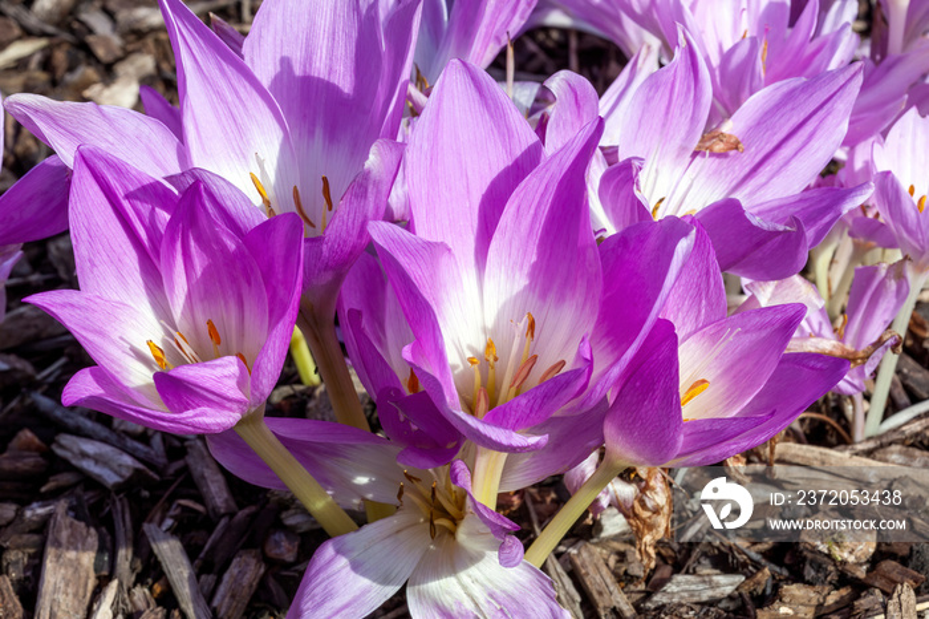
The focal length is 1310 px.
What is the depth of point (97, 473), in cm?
36.7
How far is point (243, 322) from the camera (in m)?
0.256
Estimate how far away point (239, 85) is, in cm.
27.6
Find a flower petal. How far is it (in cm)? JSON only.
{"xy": [546, 257], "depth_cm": 25.4}
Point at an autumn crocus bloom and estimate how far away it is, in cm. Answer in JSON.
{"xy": [511, 272], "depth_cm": 25.9}
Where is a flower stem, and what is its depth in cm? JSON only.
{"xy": [892, 357], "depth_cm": 36.1}
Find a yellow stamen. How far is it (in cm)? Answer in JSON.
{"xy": [493, 367], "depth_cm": 25.5}
